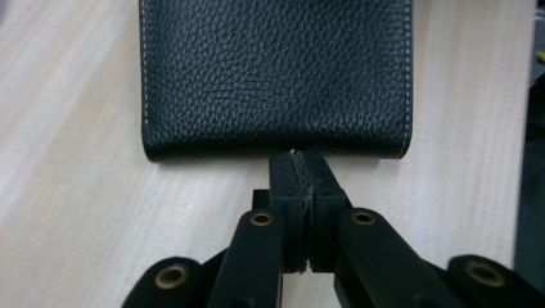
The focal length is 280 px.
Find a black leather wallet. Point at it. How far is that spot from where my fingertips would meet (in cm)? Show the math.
Where the fingertips would meet: pixel (296, 172), depth ~ 11.4 cm
Black leather wallet: pixel (276, 75), depth ~ 10.1 cm
Forward = object depth - fingertip depth = 10.1 - 11.4 = -1.3 cm
Right of the fingertips ~ -0.8 cm
Down from the fingertips ~ -3.6 cm
Distance = sqrt(forward**2 + right**2 + down**2) = sqrt((-1.3)**2 + (-0.8)**2 + (-3.6)**2) = 3.9 cm
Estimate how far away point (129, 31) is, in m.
0.137
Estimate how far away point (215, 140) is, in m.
0.099
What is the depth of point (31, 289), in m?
0.104
